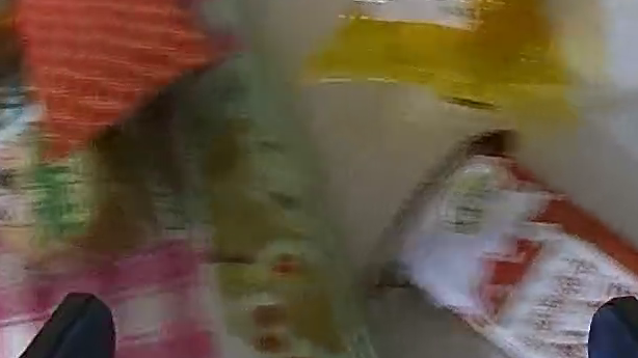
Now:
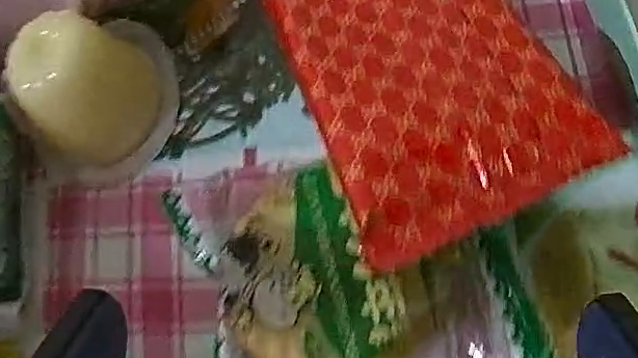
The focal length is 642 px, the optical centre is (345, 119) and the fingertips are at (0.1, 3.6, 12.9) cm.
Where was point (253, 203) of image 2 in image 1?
[14, 151]
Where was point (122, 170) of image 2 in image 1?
out of view
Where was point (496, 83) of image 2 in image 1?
[139, 36]
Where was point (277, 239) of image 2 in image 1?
[22, 169]
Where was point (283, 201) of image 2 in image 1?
[27, 145]
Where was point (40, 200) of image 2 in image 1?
out of view
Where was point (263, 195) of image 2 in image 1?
[20, 145]
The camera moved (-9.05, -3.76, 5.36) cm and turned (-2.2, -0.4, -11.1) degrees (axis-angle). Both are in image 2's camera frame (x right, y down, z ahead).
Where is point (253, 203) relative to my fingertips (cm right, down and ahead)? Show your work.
Same point in image 1: (14, 151)
Lens distortion: too large to triangulate
Depth: about 14.2 cm
Right of the camera = (x - centre x) * depth / focal length = (253 - 345) * 14.2 / 642 = -2.0 cm
Down from the camera = (y - centre y) * depth / focal length = (203 - 119) * 14.2 / 642 = 1.9 cm
Offset = (right, down, depth) - fingertips = (-2.0, 1.9, 14.2) - (0.1, 3.6, 12.9) = (-2.1, -1.7, 1.3) cm
Between the fingers? no
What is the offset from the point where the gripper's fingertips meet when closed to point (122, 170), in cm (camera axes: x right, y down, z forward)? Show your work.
Same point in image 1: out of view, so can't triangulate
Depth: about 16.8 cm
Right of the camera: about -6.1 cm
Down from the camera: about 1.4 cm
Offset = (right, down, depth) - fingertips = (-6.1, 1.4, 16.8) - (0.1, 3.6, 12.9) = (-6.2, -2.2, 3.9) cm
Between the fingers? no
